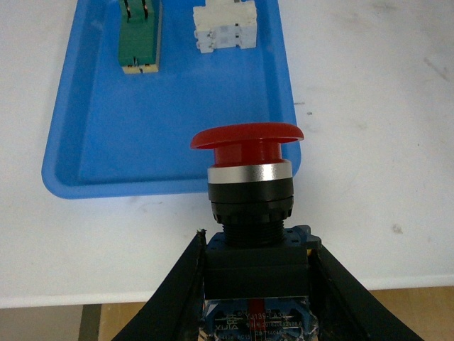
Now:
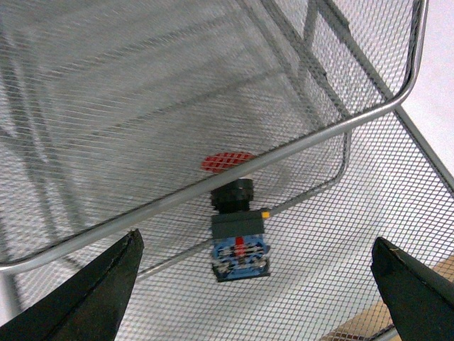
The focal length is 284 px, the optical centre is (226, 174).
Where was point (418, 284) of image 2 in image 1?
on the gripper
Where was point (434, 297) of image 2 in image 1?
on the gripper
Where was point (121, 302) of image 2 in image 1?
on the gripper
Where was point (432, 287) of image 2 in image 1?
on the gripper
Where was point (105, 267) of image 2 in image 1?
on the gripper
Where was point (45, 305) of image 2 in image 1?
on the gripper
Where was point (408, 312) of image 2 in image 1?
on the gripper
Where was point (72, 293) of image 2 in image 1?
on the gripper
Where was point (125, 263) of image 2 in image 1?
on the gripper
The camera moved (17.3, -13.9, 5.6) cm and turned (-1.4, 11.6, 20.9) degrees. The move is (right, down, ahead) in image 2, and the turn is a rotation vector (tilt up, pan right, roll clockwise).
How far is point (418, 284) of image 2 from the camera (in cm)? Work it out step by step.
Same point in image 1: it moves with the camera, so can't triangulate
Estimated depth ≈ 7.8 cm
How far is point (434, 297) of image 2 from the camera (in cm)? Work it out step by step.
Same point in image 1: it moves with the camera, so can't triangulate
Estimated depth ≈ 7.3 cm
